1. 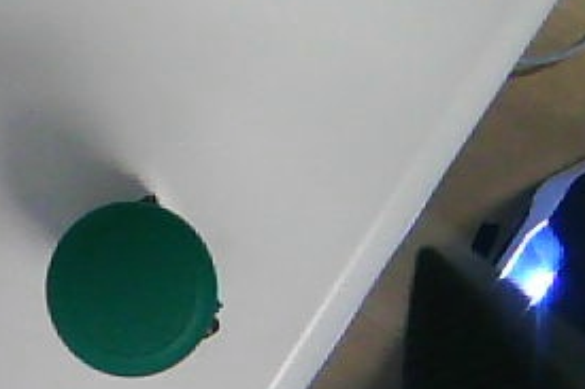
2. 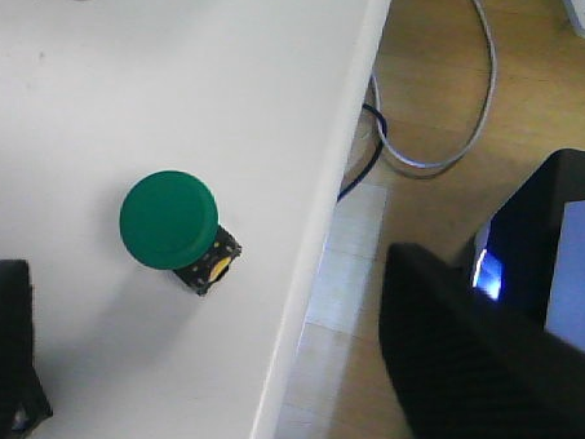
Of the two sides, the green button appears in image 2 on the left.
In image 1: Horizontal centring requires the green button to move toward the right.
